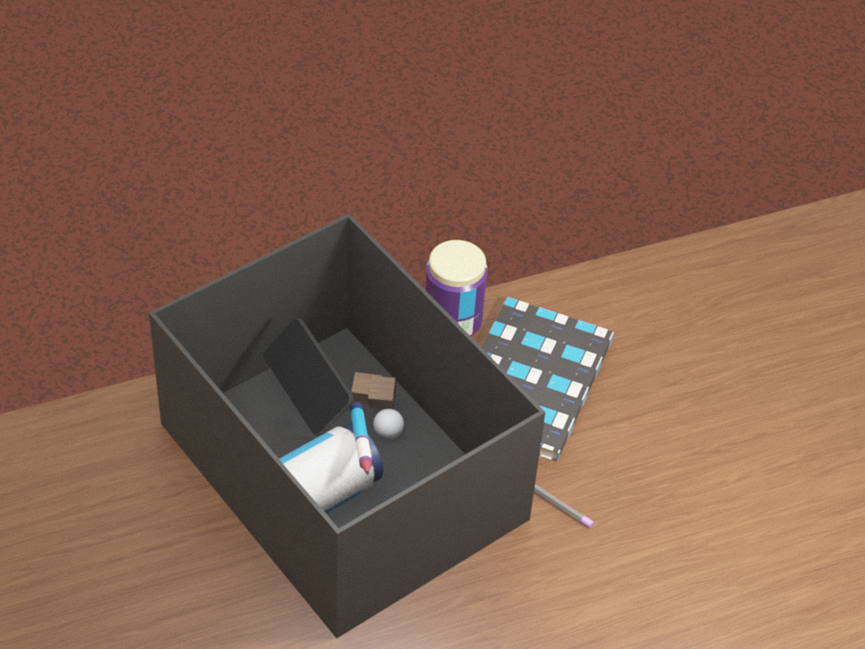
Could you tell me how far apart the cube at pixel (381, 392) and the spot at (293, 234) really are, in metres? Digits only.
1.18
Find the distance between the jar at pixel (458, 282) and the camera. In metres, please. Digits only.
2.41
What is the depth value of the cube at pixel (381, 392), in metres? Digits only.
2.35
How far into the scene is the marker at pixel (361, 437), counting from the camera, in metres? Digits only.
2.25
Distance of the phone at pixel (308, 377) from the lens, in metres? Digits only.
2.32
